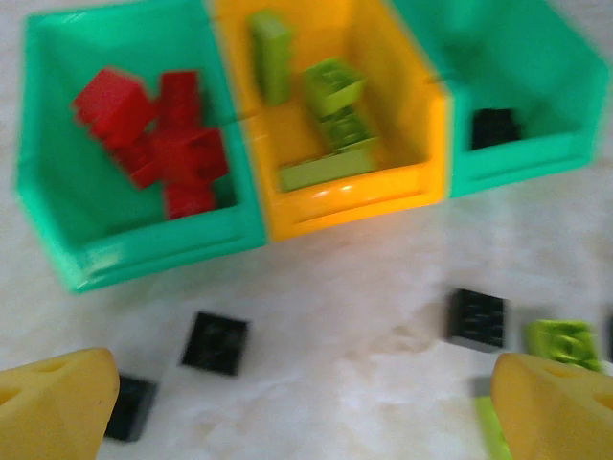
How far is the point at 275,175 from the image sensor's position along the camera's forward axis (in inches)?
8.64

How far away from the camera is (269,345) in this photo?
23.6cm

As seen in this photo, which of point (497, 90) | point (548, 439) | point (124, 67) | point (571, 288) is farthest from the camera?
point (497, 90)

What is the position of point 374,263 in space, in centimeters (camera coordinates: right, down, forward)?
(5.2, 2.1, 26.3)

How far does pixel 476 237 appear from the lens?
27.6cm

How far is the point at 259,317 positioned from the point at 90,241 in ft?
0.382

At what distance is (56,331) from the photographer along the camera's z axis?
23.4 cm

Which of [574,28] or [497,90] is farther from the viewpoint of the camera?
[497,90]

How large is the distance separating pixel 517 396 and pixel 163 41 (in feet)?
0.988

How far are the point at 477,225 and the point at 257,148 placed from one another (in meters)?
0.176

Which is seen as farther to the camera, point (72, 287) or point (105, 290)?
point (105, 290)

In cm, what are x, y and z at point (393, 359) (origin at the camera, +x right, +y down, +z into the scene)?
(5.8, 7.9, 23.5)

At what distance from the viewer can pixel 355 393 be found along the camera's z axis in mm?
226

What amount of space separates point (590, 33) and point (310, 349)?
16.89 inches

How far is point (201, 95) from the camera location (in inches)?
11.85

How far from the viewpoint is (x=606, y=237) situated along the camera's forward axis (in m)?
0.280

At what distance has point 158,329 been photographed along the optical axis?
0.238 meters

